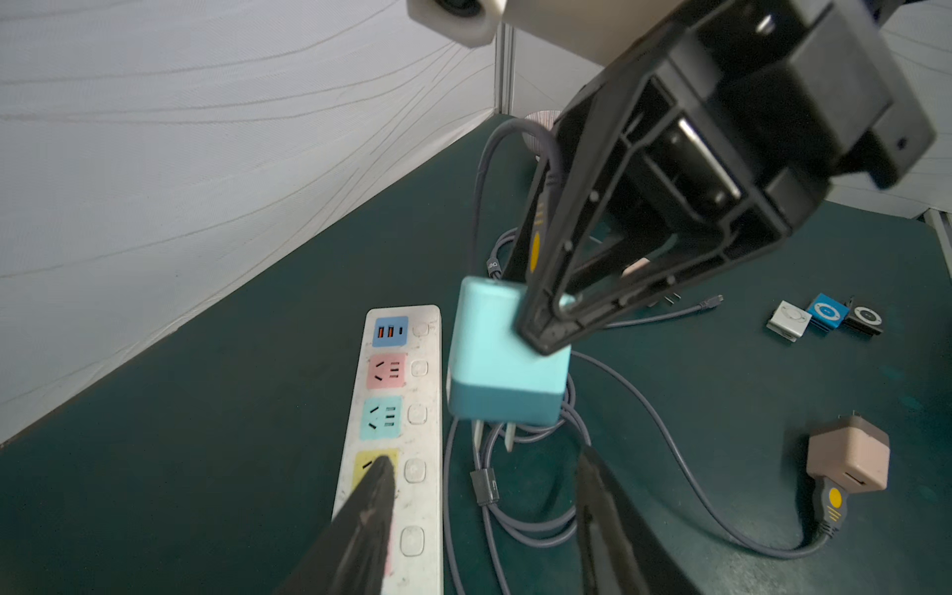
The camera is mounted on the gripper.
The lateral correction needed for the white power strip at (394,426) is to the left.
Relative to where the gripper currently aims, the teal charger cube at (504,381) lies one centimetre right and two centimetres up.
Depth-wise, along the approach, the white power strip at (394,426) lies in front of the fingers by fourteen centimetres.
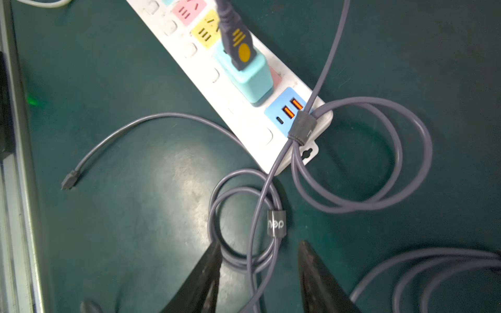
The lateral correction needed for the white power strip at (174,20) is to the left.
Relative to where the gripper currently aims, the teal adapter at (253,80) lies zero centimetres left and seven centimetres up.
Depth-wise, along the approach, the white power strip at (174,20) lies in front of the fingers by nineteen centimetres.
